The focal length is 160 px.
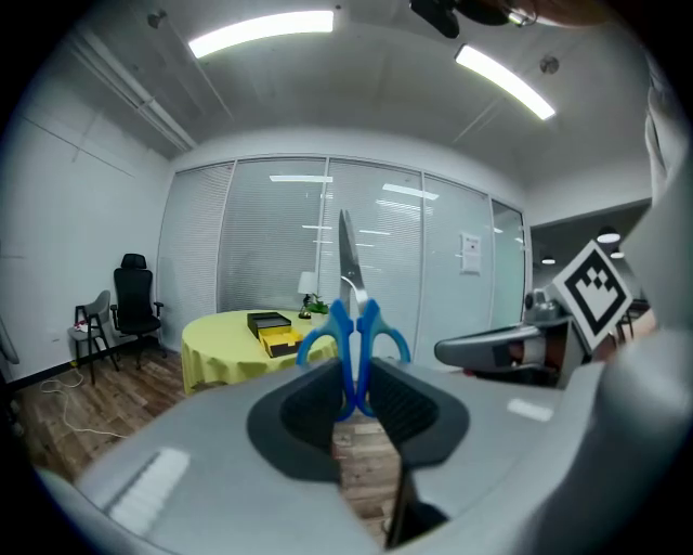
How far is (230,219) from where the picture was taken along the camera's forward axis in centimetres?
149.3

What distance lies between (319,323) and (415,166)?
204.5 centimetres

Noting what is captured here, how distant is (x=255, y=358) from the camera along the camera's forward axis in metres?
0.573

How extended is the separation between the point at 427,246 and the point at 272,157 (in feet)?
6.648

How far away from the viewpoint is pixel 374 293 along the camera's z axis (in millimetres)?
1636

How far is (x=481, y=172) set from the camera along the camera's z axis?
1812 millimetres

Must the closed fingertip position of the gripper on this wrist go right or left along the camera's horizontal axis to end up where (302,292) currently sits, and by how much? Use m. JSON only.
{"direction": "left", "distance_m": 0.384}

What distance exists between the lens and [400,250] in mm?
1666

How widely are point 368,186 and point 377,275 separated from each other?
97.2 centimetres

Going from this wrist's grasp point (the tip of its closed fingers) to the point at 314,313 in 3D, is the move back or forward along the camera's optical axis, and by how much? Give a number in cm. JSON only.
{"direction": "forward", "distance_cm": 98.7}

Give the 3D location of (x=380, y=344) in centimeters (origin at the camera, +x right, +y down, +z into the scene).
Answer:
(32.8, 71.2, 163.7)

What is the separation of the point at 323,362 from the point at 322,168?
6.460 feet

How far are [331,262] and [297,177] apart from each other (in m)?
1.022

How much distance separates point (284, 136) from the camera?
1.530m

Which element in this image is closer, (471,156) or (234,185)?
(234,185)

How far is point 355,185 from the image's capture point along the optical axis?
1.628m

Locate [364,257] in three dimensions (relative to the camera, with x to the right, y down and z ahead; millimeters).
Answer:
(149, -195, 1629)

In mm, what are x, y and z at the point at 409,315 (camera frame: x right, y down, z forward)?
(648, 422, 1672)

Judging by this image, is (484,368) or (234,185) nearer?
(484,368)

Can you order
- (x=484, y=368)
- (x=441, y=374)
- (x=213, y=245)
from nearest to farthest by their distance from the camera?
(x=441, y=374), (x=484, y=368), (x=213, y=245)

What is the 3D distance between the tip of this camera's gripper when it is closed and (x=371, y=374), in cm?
1.8

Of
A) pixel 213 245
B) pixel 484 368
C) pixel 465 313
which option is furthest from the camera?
pixel 465 313

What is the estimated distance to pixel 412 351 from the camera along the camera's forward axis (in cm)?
166.9

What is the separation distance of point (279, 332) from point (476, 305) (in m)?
2.218

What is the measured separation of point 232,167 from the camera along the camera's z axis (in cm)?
147.9

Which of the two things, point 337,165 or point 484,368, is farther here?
point 337,165

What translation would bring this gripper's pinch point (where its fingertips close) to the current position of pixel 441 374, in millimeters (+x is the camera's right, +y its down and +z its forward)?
(39, -3, -40)
